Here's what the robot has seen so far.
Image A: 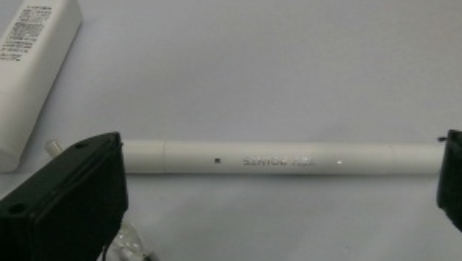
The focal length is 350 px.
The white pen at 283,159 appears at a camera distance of 5.5 in.
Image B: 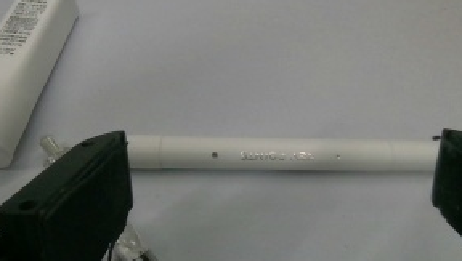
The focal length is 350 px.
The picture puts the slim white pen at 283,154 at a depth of 5.4 in.
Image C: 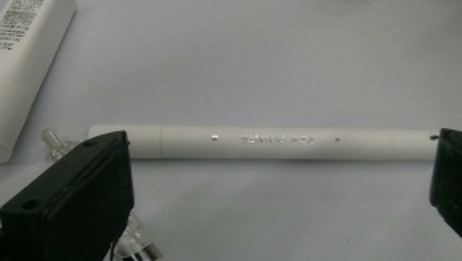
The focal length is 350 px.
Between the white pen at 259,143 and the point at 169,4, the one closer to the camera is the white pen at 259,143.
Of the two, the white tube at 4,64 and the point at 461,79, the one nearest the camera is the white tube at 4,64.
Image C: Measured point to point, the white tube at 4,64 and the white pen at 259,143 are 3.9 in apart.
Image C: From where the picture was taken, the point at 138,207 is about 5.1 in away.
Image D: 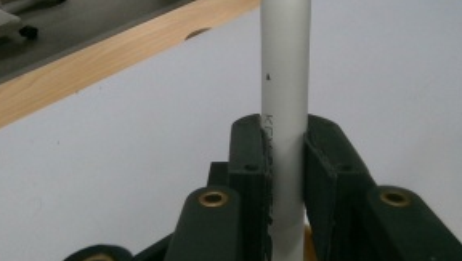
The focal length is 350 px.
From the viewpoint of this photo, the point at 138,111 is 11.3 in away.
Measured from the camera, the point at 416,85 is 11.2 in away.
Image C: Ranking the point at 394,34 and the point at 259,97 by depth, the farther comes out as the point at 394,34.
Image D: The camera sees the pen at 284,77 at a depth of 3.4 in.
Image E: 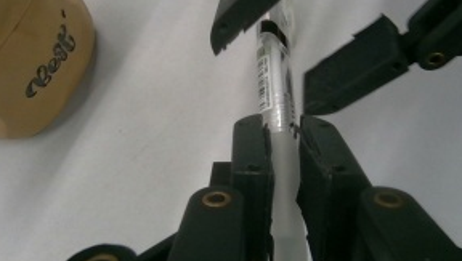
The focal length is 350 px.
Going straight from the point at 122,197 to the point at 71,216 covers 1.0 in.
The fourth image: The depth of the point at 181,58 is 13.1 in.
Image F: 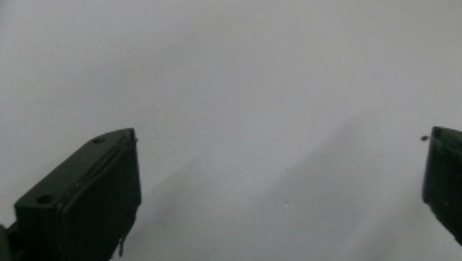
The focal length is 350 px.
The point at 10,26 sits 5.9 in from the camera.
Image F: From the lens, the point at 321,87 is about 5.4 in away.
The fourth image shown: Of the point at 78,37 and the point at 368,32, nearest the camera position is the point at 368,32.
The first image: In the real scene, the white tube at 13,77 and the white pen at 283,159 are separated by 4.3 in, point to point.
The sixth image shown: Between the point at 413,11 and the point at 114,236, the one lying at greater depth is the point at 413,11.
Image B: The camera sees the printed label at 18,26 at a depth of 5.7 in.
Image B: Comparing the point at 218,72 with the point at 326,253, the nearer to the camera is the point at 326,253.
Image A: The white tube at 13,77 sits 5.3 in from the camera.
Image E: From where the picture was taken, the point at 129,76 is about 7.3 in away.
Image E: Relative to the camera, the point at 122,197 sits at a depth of 6.8 in.
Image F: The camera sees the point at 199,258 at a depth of 4.3 in.
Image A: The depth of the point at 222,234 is 5.1 in.
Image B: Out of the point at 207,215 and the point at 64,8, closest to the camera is the point at 207,215.
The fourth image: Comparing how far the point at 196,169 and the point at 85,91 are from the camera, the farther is the point at 85,91.
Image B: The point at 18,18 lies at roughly 5.8 in from the camera.
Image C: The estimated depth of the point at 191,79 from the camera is 6.3 in.
